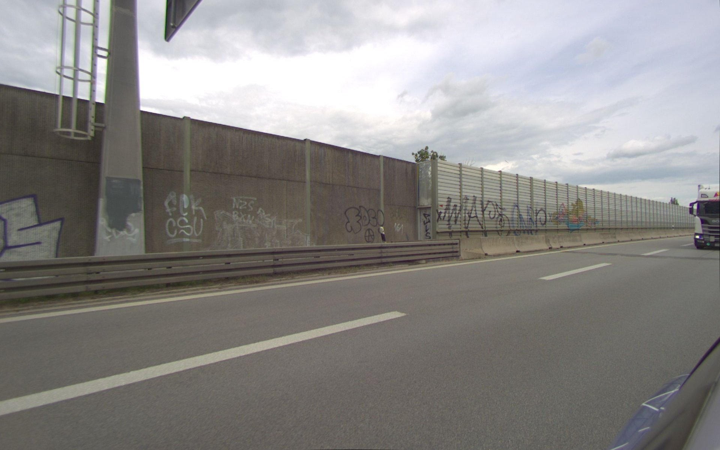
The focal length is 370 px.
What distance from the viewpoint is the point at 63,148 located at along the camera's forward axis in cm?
838

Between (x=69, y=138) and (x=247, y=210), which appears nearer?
(x=69, y=138)

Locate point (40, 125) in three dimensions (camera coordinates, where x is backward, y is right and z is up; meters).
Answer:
(-8.14, -6.88, 2.01)

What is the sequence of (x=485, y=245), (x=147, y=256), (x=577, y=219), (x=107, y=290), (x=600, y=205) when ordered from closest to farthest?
(x=107, y=290), (x=147, y=256), (x=485, y=245), (x=577, y=219), (x=600, y=205)

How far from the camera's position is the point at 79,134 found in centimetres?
790

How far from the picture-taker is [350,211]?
1421 centimetres

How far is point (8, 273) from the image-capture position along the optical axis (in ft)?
20.9

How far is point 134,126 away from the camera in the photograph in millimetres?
8719

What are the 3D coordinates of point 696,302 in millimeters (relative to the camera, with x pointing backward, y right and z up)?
(-6942, 6361, -1468)

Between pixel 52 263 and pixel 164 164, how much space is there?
376 cm

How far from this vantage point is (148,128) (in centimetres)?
955

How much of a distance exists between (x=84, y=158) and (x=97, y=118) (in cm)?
97

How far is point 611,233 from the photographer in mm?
28858

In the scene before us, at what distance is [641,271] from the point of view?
1147 centimetres

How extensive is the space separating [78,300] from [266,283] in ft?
12.3

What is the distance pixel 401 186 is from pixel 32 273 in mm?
12811

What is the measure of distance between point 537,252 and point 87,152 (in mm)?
18838

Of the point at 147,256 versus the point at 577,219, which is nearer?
the point at 147,256

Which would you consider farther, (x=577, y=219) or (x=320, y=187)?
(x=577, y=219)

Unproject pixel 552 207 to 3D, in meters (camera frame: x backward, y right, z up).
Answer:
(-24.77, 13.10, 0.87)

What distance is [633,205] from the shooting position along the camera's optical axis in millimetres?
38678

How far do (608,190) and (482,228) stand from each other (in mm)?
21664

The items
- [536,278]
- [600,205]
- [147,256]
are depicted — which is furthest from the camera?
[600,205]
